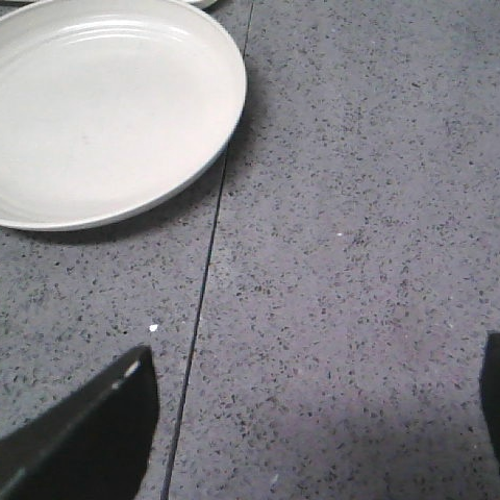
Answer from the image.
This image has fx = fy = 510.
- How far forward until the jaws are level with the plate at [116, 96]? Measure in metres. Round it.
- 0.26m
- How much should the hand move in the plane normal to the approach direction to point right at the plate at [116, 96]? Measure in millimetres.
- 134mm to the left, 40mm up
